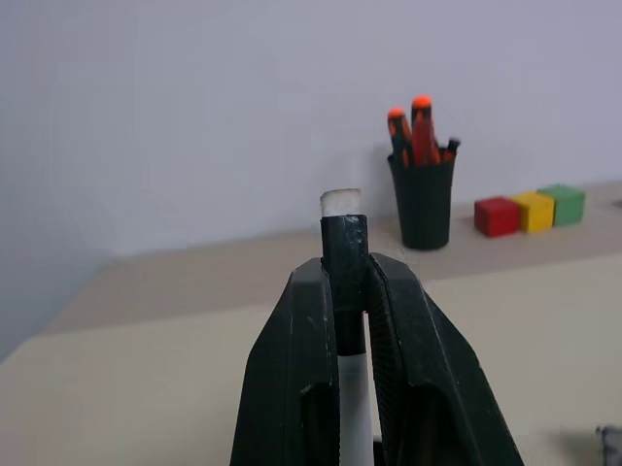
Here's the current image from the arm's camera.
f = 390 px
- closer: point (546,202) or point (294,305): point (294,305)
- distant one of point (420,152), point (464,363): point (420,152)
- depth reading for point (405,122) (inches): 19.1
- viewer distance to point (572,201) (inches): 18.9
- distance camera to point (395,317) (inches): 2.7
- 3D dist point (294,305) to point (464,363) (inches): 1.3
